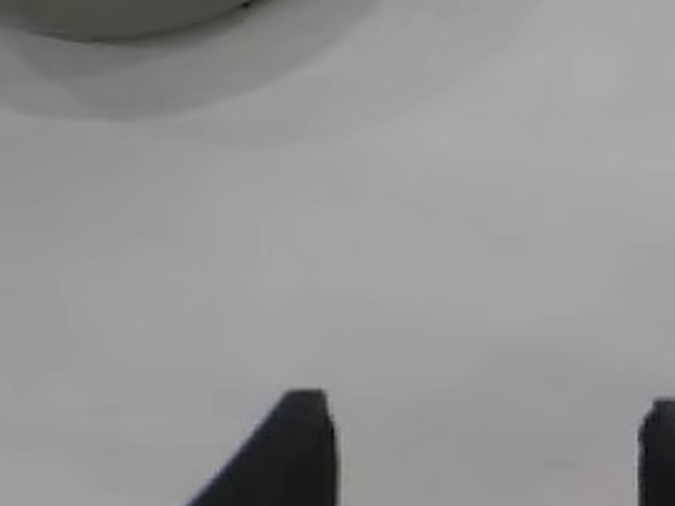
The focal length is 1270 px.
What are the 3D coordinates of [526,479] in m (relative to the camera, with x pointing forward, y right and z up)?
(0.335, 0.049, -0.059)

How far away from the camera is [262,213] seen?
0.390 metres

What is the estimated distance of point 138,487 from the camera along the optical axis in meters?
0.349

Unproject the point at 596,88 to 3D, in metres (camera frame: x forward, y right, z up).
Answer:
(0.396, 0.082, 0.052)

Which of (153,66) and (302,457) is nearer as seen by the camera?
(302,457)

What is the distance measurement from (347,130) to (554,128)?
0.213ft

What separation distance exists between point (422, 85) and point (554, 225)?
0.223 feet

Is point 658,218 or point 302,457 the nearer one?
point 302,457

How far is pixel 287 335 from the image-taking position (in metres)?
0.367

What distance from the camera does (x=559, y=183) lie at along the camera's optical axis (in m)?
0.379

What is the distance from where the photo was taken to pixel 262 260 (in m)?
0.381

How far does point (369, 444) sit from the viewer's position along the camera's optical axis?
34.6cm

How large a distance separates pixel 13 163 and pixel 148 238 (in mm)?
54

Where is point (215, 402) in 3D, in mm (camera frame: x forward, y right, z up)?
(359, -33, -40)

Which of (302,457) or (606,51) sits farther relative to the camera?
(606,51)

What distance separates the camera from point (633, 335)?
0.351 meters

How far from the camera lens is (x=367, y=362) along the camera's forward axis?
35.9 centimetres

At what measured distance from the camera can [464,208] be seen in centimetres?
38.0

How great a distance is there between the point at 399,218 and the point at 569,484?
0.314ft

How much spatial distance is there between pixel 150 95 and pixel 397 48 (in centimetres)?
8.0

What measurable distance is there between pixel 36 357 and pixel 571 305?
0.493ft
